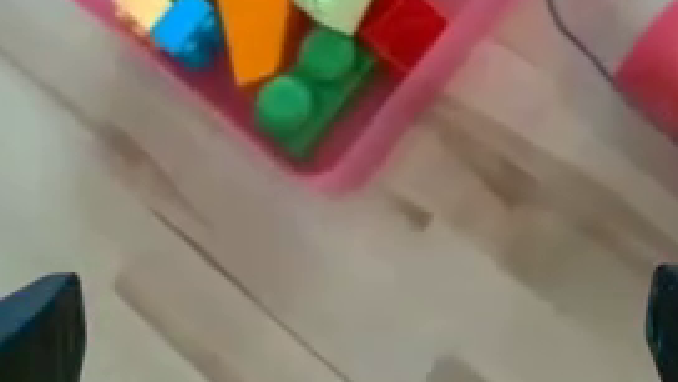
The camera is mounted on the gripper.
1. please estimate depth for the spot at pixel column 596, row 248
37.5 centimeters
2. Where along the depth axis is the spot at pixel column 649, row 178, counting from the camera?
37.6 centimeters
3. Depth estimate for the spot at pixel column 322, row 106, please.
39.2 centimeters
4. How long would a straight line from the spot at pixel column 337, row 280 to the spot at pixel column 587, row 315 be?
11.6 centimeters
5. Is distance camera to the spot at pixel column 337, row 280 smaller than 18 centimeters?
No
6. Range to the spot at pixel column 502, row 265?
38.2 centimeters
